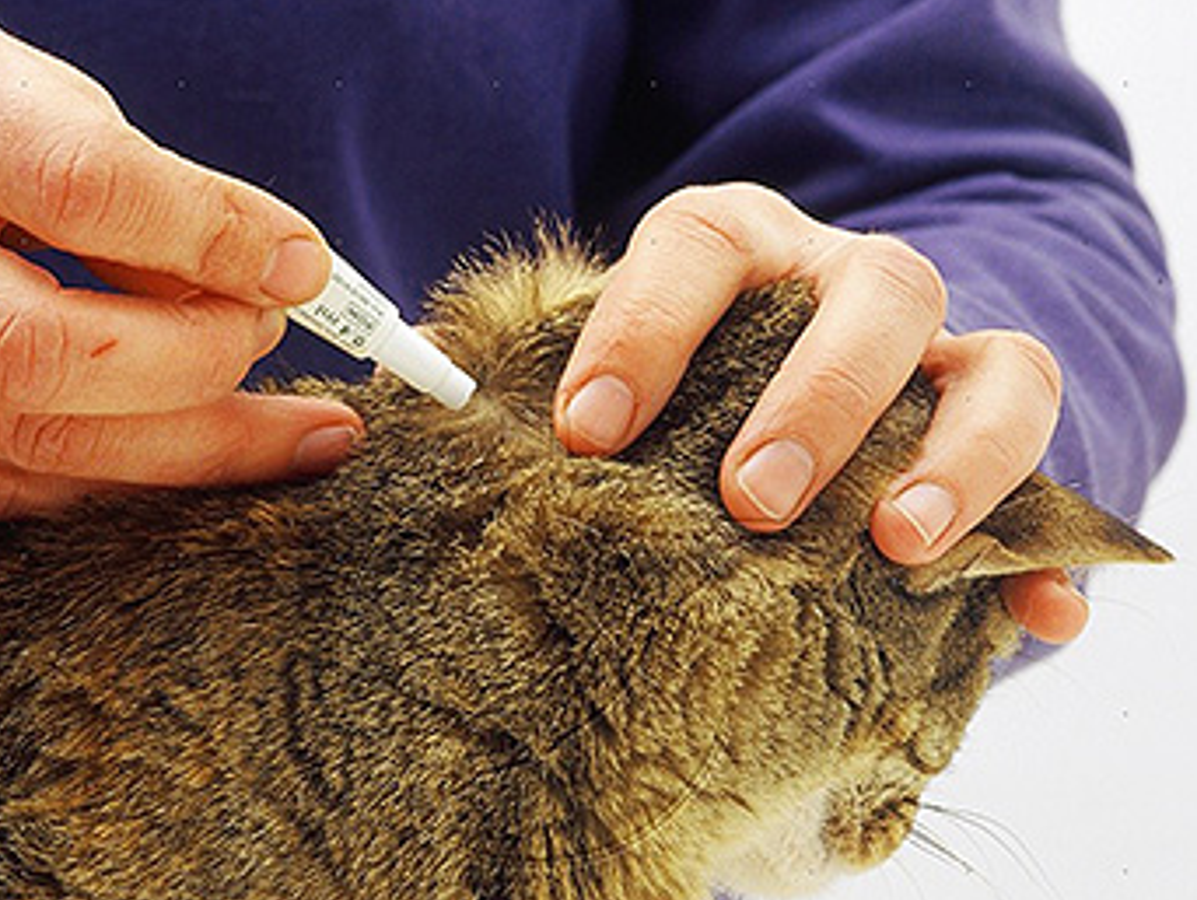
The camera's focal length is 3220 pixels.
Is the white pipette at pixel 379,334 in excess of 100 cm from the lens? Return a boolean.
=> False
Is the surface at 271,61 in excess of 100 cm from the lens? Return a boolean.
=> False
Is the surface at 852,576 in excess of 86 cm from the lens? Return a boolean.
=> False
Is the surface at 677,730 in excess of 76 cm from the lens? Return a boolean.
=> False
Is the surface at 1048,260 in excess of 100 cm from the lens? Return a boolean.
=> False
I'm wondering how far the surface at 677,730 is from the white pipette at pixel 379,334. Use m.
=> It's about 0.089 m.
